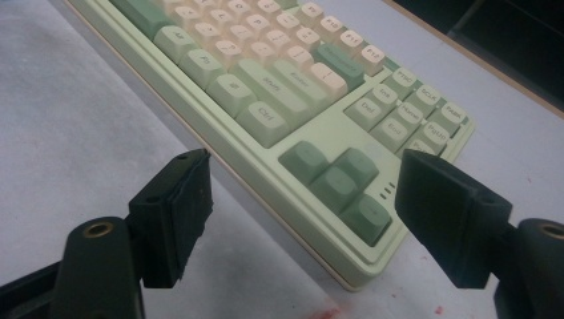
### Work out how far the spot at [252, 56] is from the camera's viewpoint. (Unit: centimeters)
17.2

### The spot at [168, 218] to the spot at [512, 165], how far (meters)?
0.282

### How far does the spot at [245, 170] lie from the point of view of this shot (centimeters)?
14.0

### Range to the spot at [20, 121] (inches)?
5.2

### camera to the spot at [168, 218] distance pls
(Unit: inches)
2.6

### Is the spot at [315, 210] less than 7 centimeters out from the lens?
Nope.

